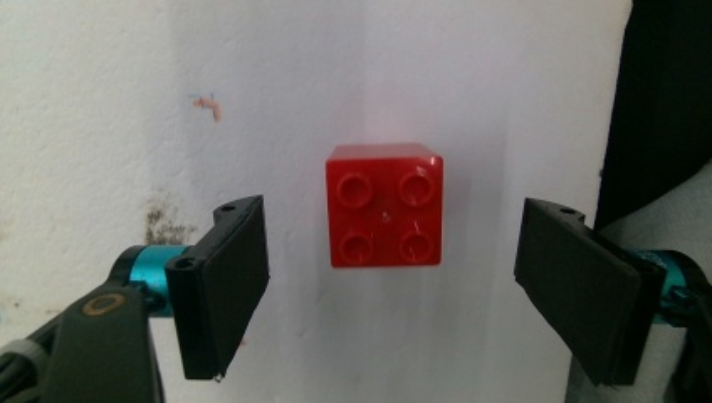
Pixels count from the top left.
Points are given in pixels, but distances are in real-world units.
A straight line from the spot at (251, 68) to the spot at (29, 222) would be 0.115 m long.
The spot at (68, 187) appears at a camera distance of 0.146 m.
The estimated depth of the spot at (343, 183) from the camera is 0.104 m.
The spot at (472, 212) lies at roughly 0.140 m from the camera.
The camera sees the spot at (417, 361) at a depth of 0.155 m.
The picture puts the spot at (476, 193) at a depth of 0.138 m.
